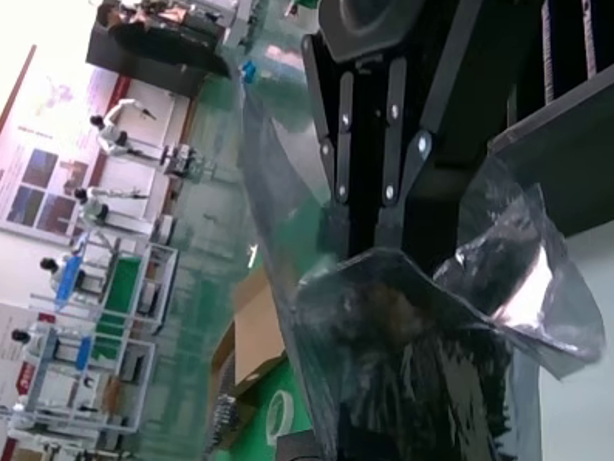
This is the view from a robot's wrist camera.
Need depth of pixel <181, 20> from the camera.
Approximately 693.8 centimetres
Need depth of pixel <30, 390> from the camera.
Approximately 631.1 centimetres
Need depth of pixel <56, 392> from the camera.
Approximately 662.4 centimetres
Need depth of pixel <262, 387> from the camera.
Approximately 121.8 centimetres
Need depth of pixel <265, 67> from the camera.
Approximately 547.5 centimetres
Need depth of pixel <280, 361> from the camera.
Approximately 115.0 centimetres
